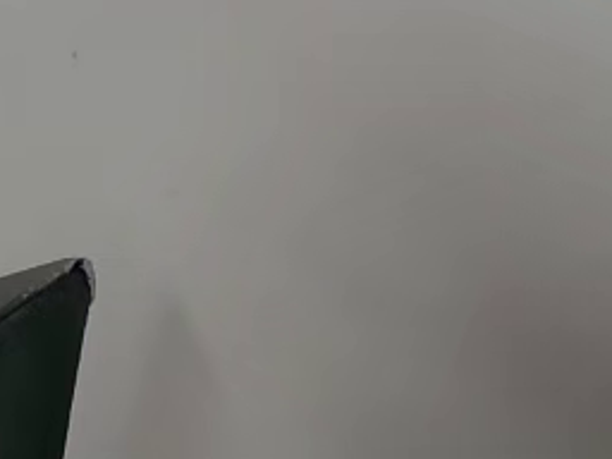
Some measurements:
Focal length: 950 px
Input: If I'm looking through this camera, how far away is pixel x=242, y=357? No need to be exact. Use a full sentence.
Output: Pixel x=242, y=357 sits 5 in from the camera.
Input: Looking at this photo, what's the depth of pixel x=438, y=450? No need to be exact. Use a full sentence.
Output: The distance between the lens and pixel x=438, y=450 is 4 in.
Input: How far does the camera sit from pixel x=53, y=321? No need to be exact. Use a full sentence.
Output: The z-distance from the camera to pixel x=53, y=321 is 4 in.
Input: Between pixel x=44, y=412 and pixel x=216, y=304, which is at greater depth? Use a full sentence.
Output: For pixel x=44, y=412 versus pixel x=216, y=304, the deeper object is pixel x=216, y=304.
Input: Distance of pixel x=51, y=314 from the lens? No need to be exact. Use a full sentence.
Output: The distance from the camera to pixel x=51, y=314 is 4 in.
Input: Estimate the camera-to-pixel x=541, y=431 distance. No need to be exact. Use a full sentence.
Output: Pixel x=541, y=431 sits 4 in from the camera.
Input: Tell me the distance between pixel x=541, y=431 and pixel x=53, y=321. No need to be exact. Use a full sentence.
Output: A string stretched from pixel x=541, y=431 to pixel x=53, y=321 would measure 2 in.
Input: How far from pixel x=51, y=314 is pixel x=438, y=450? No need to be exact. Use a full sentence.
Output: Measured in 3D, the distance from pixel x=438, y=450 to pixel x=51, y=314 is 2 in.
